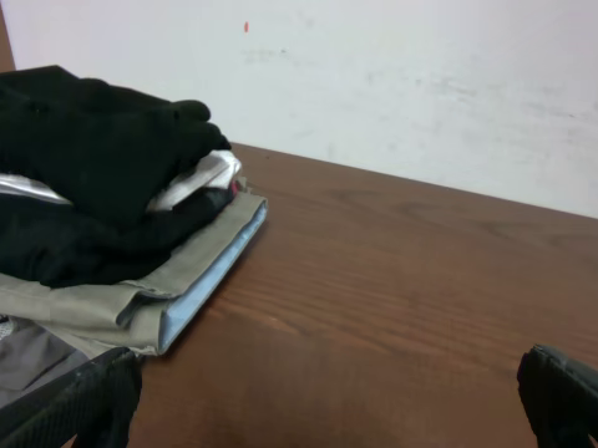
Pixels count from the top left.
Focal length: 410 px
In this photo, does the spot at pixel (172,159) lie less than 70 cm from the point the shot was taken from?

yes

